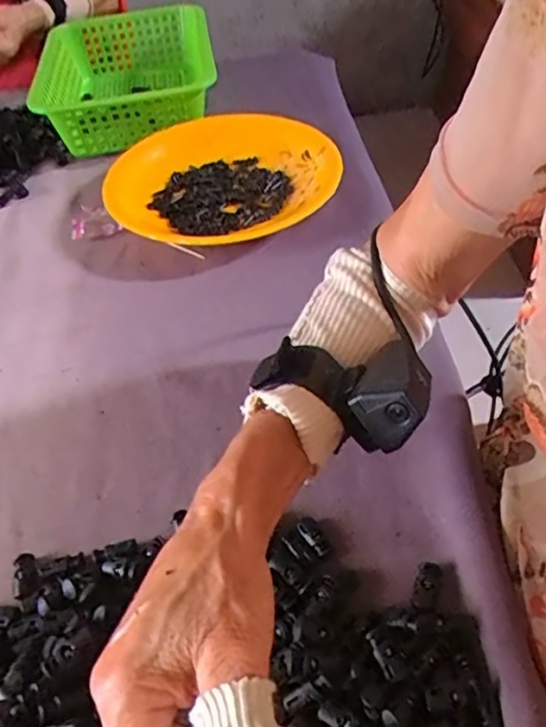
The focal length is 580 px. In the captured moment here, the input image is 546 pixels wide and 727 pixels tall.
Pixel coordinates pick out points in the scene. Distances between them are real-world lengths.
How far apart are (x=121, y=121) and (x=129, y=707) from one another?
0.667m

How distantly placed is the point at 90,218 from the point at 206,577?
502 millimetres

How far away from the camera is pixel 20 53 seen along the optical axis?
3.047 ft

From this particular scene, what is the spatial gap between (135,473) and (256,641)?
234 millimetres

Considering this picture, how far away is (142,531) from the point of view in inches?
15.23

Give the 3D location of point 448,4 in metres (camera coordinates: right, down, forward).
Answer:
(0.460, -0.939, 1.529)

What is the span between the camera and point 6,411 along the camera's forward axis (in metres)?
0.463

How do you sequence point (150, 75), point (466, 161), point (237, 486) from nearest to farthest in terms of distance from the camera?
point (237, 486) → point (466, 161) → point (150, 75)

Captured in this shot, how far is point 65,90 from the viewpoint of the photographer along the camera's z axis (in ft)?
2.637

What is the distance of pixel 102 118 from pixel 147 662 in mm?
650

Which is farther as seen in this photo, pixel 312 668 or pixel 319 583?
pixel 319 583

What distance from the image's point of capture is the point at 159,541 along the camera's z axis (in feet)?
1.238

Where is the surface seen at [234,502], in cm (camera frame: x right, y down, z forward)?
(-1.6, 5.8, 24.4)

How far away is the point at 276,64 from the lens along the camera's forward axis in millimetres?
964

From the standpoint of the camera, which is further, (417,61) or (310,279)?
(417,61)

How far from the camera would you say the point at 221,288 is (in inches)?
21.84

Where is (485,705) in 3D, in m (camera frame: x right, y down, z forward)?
(0.106, 0.171, 0.292)

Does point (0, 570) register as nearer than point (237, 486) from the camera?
No

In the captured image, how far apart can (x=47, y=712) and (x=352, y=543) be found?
19.0cm

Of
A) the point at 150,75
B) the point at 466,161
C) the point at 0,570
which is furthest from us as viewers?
the point at 150,75

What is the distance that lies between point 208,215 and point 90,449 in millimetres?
294

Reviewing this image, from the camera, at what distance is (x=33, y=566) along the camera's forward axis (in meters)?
0.369

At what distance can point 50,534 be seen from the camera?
1.280 ft
